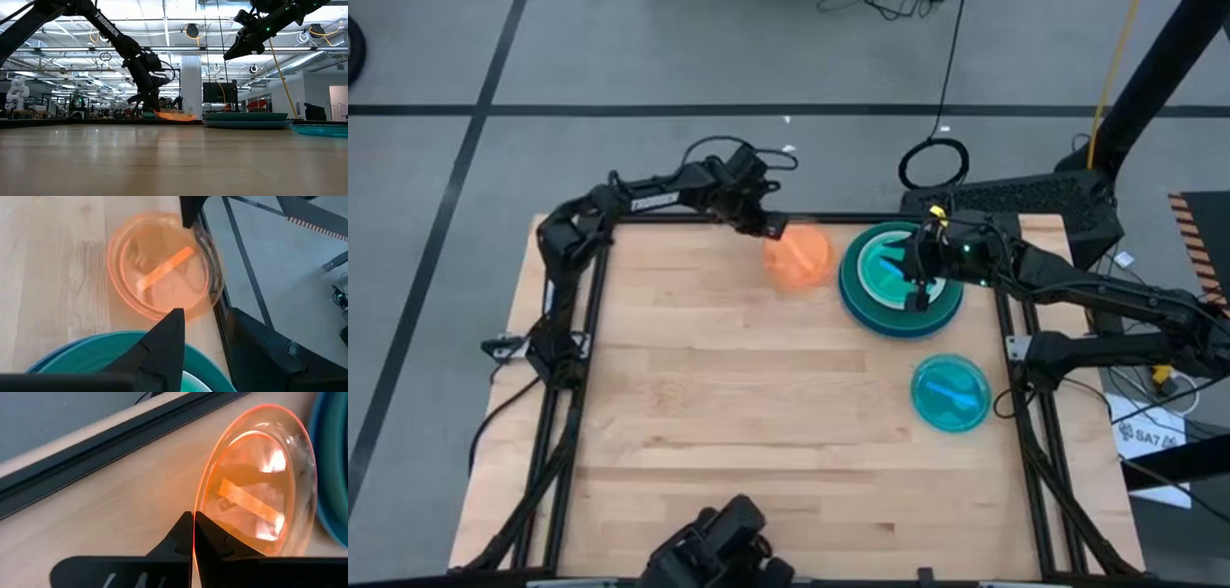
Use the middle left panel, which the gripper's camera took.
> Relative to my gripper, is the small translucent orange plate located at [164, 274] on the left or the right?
left
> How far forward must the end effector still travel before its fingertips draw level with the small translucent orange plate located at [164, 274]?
272 millimetres
